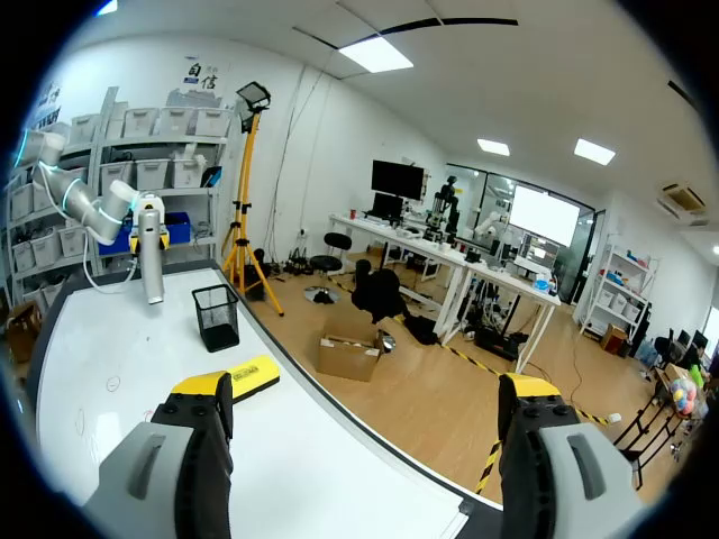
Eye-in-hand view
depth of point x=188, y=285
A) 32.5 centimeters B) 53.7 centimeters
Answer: B) 53.7 centimeters
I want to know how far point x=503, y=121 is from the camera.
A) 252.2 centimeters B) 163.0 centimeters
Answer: A) 252.2 centimeters
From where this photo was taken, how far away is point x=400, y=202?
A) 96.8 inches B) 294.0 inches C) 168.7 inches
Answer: A) 96.8 inches
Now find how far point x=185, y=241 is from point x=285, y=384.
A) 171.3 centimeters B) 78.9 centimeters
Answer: A) 171.3 centimeters
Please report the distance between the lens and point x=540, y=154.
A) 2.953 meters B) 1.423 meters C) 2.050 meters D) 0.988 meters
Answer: A) 2.953 meters
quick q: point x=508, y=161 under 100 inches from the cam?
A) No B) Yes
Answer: A) No
